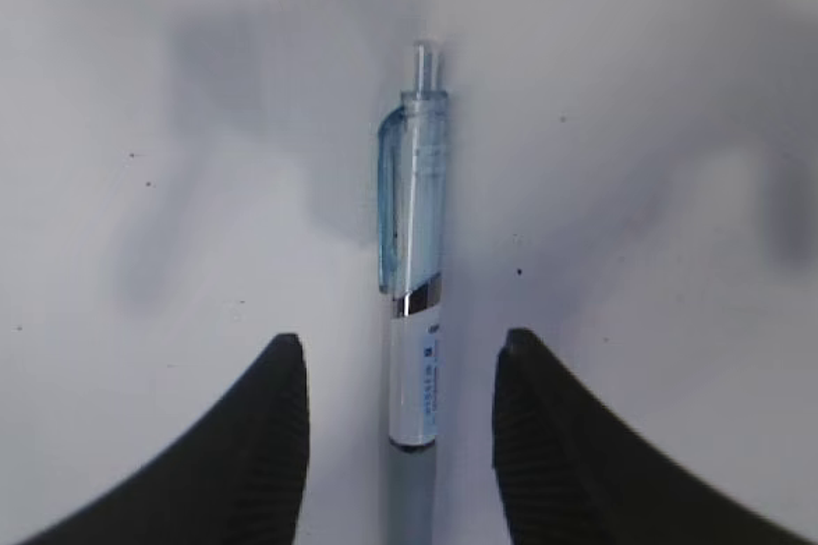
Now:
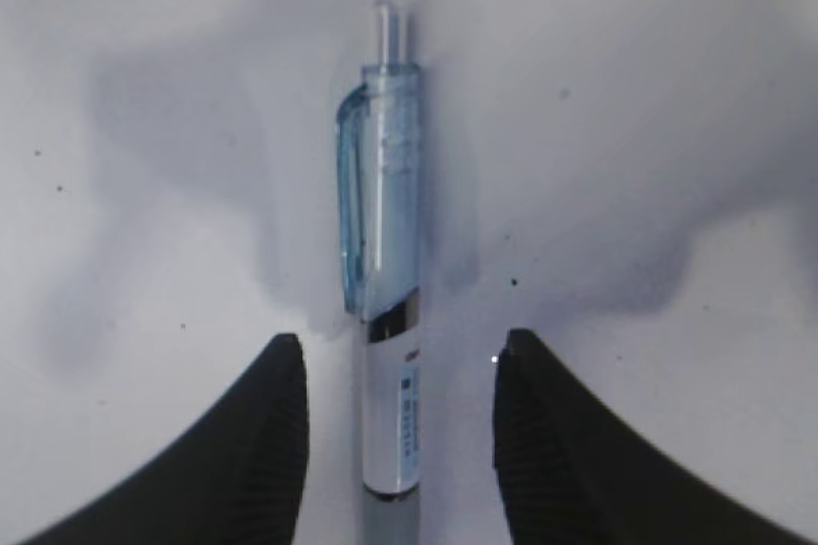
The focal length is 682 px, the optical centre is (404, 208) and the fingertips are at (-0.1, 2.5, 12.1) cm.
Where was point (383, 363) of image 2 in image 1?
[408, 334]
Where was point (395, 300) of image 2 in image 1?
[420, 282]
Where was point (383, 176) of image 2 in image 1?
[416, 179]
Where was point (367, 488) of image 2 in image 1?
[391, 440]
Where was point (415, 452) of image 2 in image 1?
[435, 411]
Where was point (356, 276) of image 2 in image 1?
[389, 262]
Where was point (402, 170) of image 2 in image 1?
[430, 175]
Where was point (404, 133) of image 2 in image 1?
[434, 145]
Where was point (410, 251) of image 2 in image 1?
[435, 242]
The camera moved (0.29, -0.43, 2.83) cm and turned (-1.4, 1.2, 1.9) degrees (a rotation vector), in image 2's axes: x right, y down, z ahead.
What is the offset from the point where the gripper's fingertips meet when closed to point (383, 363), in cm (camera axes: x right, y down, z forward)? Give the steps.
Match in image 1: (408, 334)
Lens distortion: small
Without the rotation = (408, 334) rotated by (1.4, -1.2, -1.9) degrees = (398, 317)
Parallax in y = 317 - 363 = -46 px
Pixels from centre = 317 - 208 = 109 px
Depth = (focal length * move down - pixels from centre * move ahead) / parallax = (682 * (-0.43) - 109 * 2.83) / (-46) = (-293.26 - 308.47) / (-46) = -601.73 / (-46) = 13.1 cm
Right of the camera = (x - centre x) * depth / focal length = (383 - 404) * 13.1 / 682 = -0.4 cm
Down from the camera = (y - centre y) * depth / focal length = (363 - 208) * 13.1 / 682 = 3.0 cm
From the fingertips = (right, down, depth) - fingertips = (-0.4, 3.0, 13.1) - (-0.1, 2.5, 12.1) = (-0.3, 0.5, 1.0) cm
If I closed now, would that point be between the fingertips? maybe
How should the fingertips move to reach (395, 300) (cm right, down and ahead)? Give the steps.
Match in image 1: (420, 282)
Lens distortion: small
Without the rotation = (420, 282) rotated by (1.4, -1.2, -1.9) degrees = (408, 265)
Parallax in y = 265 - 300 = -35 px
Pixels from centre = 265 - 208 = 57 px
Depth = (focal length * move down - pixels from centre * move ahead) / parallax = (682 * (-0.43) - 57 * 2.83) / (-35) = (-293.26 - 161.31) / (-35) = -454.57 / (-35) = 13.0 cm
Right of the camera = (x - centre x) * depth / focal length = (395 - 404) * 13.0 / 682 = -0.2 cm
Down from the camera = (y - centre y) * depth / focal length = (300 - 208) * 13.0 / 682 = 1.8 cm
From the fingertips = (right, down, depth) - fingertips = (-0.2, 1.8, 13.0) - (-0.1, 2.5, 12.1) = (-0.1, -0.7, 0.9) cm
If I closed now, would that point be between the fingertips? maybe
